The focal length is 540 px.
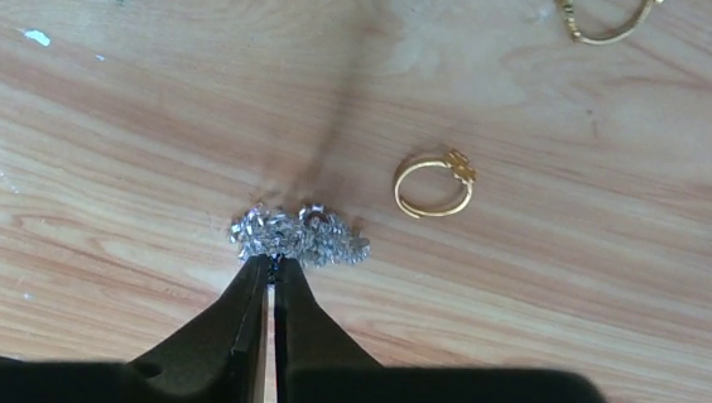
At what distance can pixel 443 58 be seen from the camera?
0.137 m

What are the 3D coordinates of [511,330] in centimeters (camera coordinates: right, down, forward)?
(5.4, 4.5, 19.8)

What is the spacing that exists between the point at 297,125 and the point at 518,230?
7.5 cm

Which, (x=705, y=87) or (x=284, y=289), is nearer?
(x=284, y=289)

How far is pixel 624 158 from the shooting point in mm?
157

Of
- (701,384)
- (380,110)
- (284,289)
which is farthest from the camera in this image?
(701,384)

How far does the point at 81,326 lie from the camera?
18.9 centimetres

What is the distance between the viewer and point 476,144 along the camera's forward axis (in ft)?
0.498

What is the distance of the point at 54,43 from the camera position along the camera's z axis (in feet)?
0.418

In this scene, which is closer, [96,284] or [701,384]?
[96,284]

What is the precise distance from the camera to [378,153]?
15.2cm

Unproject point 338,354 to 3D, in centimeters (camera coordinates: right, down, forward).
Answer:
(-0.3, 2.3, 8.1)

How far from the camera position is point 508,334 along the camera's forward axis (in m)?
0.199

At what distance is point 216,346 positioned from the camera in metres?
0.082

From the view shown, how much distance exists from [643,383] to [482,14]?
0.164 meters

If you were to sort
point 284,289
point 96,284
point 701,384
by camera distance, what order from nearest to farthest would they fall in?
point 284,289 → point 96,284 → point 701,384

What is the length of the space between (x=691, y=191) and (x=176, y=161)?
0.147 meters

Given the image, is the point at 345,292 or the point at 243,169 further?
the point at 345,292

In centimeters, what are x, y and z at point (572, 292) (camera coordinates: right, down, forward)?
(7.1, 3.0, 18.7)

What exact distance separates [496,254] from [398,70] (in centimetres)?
7.1

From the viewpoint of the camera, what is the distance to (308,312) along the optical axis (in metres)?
0.101

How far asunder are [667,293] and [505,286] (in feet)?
0.175

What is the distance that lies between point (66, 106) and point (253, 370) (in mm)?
97
